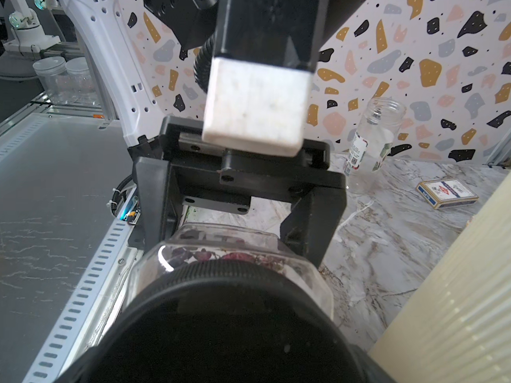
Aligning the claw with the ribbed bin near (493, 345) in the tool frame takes 16 centimeters right and 5 centimeters down.
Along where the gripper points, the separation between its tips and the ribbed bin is 4 centimeters.
